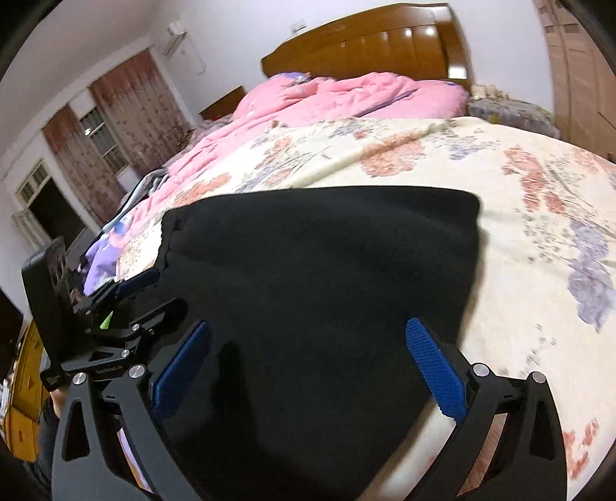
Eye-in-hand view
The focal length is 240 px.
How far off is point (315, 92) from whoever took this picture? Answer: Depth: 123.6 cm.
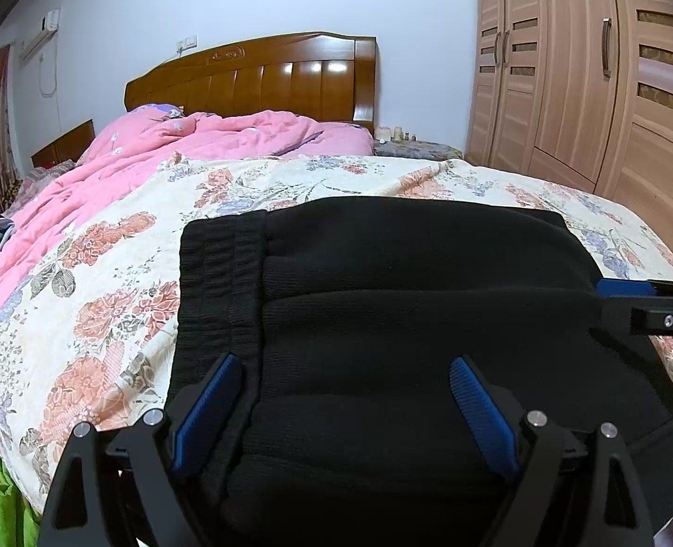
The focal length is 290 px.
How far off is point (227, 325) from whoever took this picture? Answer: Depth: 11.4 cm.
